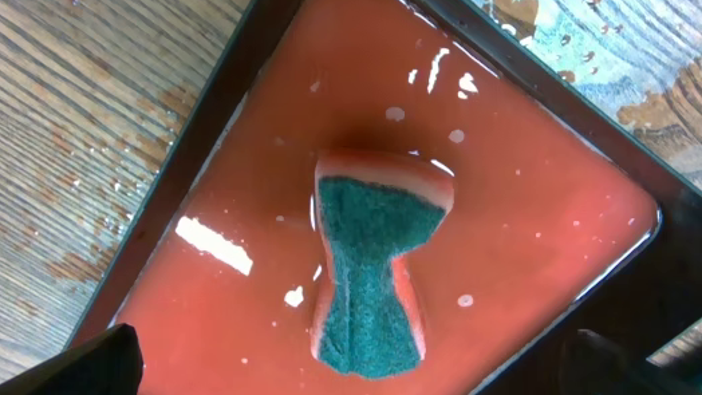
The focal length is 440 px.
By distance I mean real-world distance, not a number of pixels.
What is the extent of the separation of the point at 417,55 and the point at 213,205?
103 millimetres

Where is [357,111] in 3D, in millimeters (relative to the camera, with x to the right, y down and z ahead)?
(2, -33, 167)

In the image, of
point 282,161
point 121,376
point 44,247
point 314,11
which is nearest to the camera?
point 121,376

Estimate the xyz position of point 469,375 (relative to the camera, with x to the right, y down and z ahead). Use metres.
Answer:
(0.061, 0.091, 0.222)

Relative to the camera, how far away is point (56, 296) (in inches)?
8.50

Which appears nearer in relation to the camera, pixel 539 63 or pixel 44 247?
pixel 539 63

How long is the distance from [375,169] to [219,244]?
83 mm

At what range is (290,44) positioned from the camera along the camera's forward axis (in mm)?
157

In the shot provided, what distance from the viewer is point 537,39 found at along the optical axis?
0.521 feet

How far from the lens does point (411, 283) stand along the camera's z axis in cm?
19.9

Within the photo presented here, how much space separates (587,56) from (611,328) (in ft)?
0.364

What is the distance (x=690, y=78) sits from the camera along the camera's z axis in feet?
0.531

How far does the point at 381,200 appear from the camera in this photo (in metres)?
0.154

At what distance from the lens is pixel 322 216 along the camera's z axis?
6.41 inches

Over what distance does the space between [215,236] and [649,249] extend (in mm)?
187

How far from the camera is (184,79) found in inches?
6.68

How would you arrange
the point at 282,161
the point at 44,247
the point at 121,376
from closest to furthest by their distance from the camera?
the point at 121,376 < the point at 282,161 < the point at 44,247

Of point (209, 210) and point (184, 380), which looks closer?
point (209, 210)

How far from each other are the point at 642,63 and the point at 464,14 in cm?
7.2

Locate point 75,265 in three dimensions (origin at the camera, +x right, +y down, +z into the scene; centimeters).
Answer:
(-13.2, 3.3, 20.8)

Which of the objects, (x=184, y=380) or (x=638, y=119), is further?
(x=184, y=380)

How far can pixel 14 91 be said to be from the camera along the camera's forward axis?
0.174 meters
